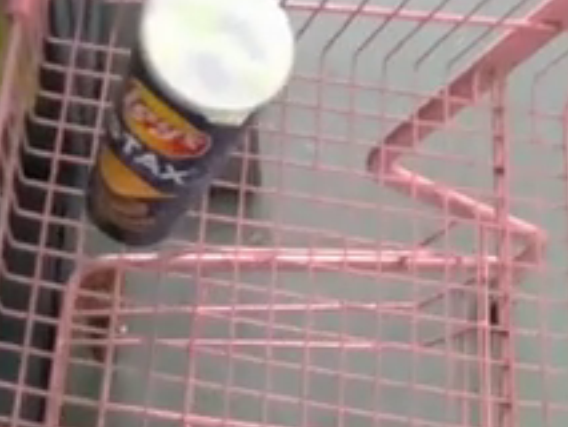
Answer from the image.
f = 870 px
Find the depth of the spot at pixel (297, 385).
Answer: 1124 millimetres
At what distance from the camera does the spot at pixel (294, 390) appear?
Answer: 1121 millimetres
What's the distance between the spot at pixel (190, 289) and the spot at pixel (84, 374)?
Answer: 176 millimetres
